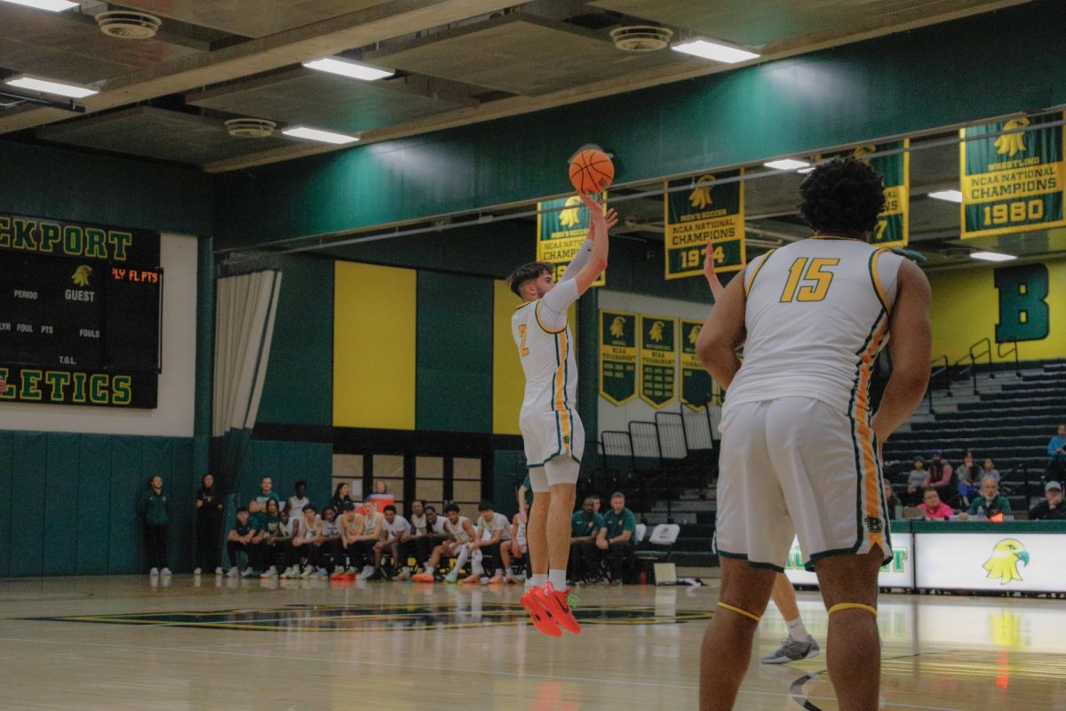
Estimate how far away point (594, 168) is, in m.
8.57
